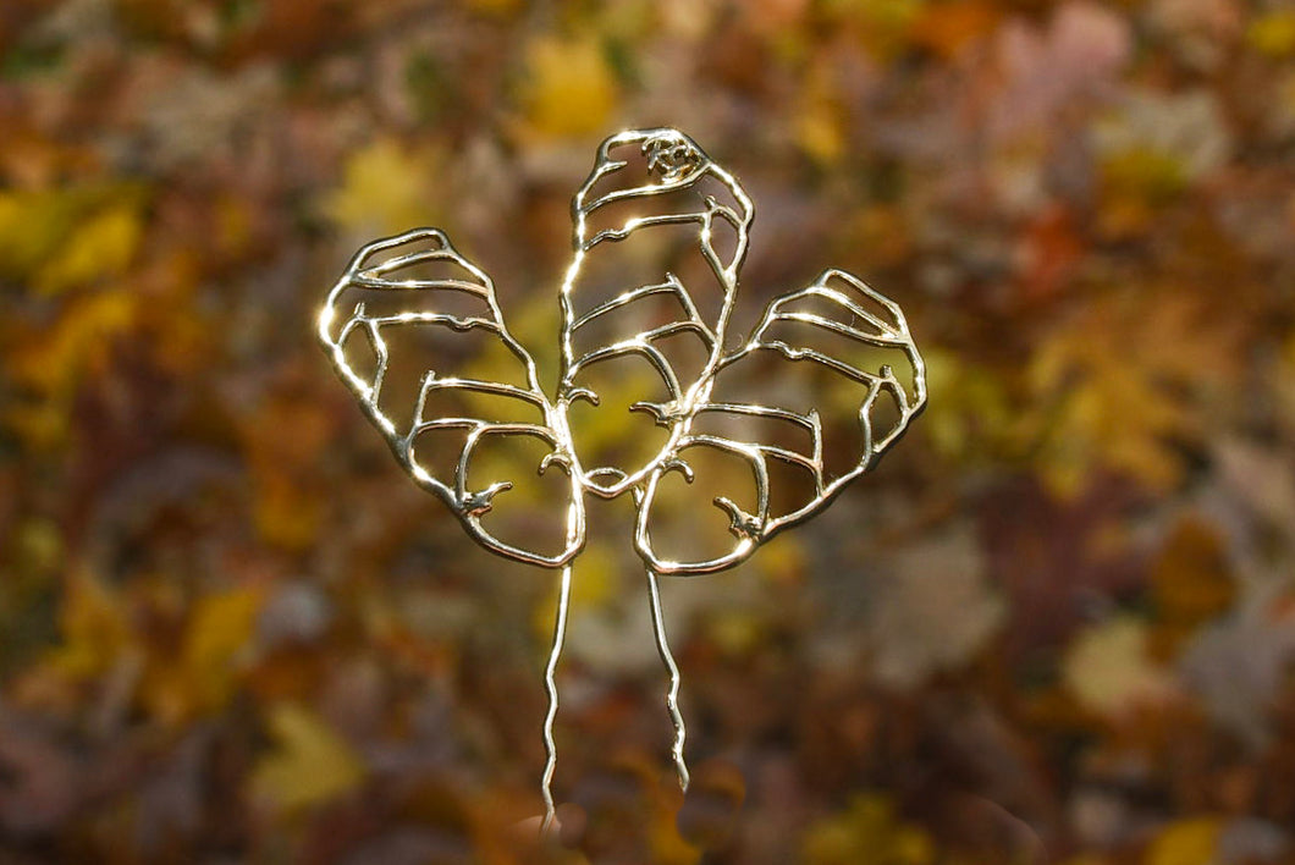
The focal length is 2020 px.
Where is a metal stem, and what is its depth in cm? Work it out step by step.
Position in the image: (554, 684)
Edges: (543, 835), (571, 505)
Apparent span = sqrt((571 - 543)^2 + (835 - 505)^2) = 331 px
True span: about 4.3 cm
Depth = focal length * true span / apparent span = 2020 * 4.3 / 331 = 26.2 cm
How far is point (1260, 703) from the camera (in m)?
0.39
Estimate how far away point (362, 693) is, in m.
0.39
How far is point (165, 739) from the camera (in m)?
0.39
